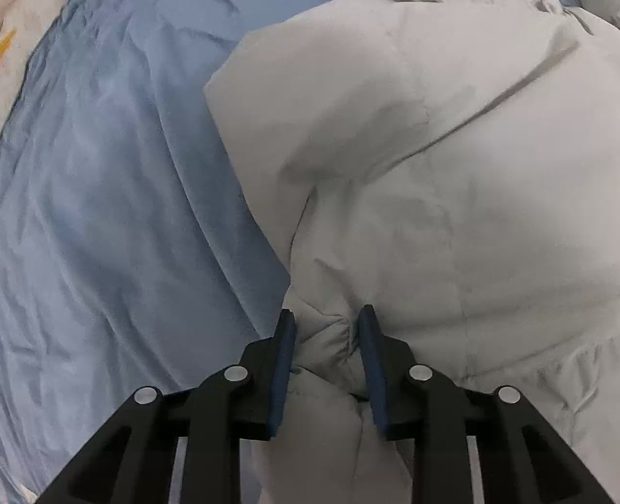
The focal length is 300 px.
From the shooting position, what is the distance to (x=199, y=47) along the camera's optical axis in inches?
9.38

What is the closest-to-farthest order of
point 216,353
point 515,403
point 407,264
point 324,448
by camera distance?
point 515,403 < point 324,448 < point 407,264 < point 216,353

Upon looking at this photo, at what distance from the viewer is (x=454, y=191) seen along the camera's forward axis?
0.396ft

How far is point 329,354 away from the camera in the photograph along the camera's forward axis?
115 millimetres

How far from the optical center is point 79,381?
175 mm

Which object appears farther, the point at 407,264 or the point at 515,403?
the point at 407,264

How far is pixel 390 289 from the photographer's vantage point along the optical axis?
0.395ft

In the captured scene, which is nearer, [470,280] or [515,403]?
[515,403]

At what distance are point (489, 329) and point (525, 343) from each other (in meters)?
0.019

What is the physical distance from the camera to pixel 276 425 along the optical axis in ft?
0.230

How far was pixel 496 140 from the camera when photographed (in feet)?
0.381

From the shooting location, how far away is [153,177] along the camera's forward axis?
20.1 cm

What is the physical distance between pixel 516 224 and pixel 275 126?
122 mm

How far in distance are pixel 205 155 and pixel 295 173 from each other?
90 millimetres

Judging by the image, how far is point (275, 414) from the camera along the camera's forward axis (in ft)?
0.238

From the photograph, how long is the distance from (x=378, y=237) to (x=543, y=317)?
8.3cm

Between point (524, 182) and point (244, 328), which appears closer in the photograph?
point (524, 182)

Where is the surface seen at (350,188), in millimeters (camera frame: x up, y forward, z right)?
(29, 136, 18)

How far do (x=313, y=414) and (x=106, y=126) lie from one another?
1.020 ft

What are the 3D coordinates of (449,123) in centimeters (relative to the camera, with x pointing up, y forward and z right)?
(6.1, 12.4, 6.6)

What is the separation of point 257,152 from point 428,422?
138 millimetres

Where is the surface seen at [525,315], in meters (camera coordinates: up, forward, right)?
(-0.028, 0.103, 0.091)

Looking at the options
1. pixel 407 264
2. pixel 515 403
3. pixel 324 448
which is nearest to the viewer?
pixel 515 403
